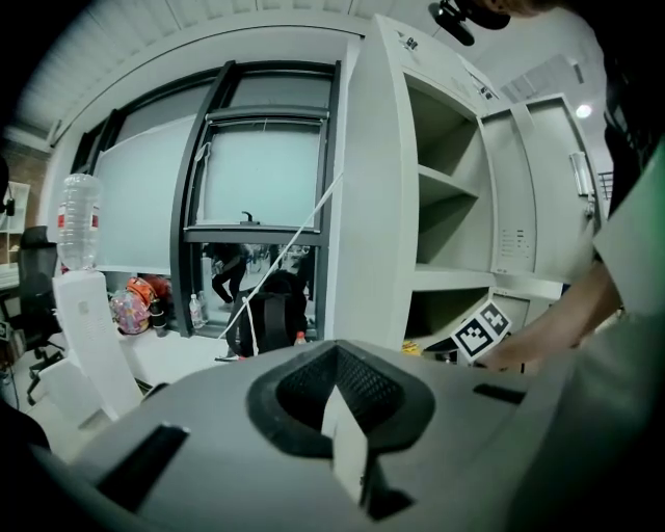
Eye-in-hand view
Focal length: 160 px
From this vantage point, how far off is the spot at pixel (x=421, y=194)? Its depth is about 15 inches.
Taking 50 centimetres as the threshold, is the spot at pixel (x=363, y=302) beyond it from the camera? No
